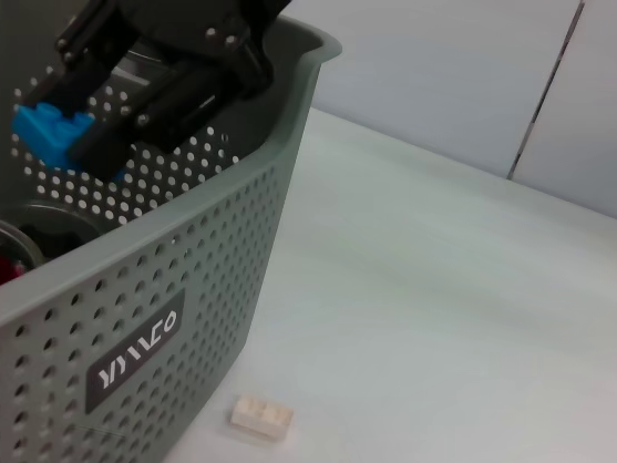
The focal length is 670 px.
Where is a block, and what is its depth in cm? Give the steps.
Location: (265, 418)
Edges: (235, 407), (288, 426)
Apparent size = √((288 - 235)² + (426 - 407)²) = 56 px
Real size ≈ 3.0 cm
Depth = focal length × real size / apparent size = 670 × 3.0 / 56 = 35.9 cm
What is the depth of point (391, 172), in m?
0.756
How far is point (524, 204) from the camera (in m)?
0.772
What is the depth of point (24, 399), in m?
0.189
